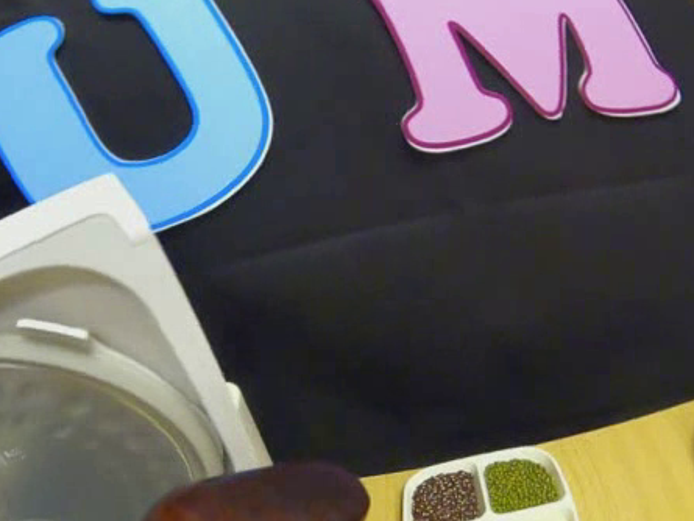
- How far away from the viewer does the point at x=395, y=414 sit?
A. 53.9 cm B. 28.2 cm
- A. 53.9 cm
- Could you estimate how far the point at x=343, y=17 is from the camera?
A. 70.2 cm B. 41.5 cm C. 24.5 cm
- B. 41.5 cm
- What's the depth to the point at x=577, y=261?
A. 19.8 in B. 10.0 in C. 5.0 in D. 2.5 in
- A. 19.8 in
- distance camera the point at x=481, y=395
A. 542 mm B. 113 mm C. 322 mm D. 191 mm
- A. 542 mm
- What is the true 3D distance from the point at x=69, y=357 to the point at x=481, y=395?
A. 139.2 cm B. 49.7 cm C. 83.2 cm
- B. 49.7 cm
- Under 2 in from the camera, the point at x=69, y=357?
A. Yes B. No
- B. No
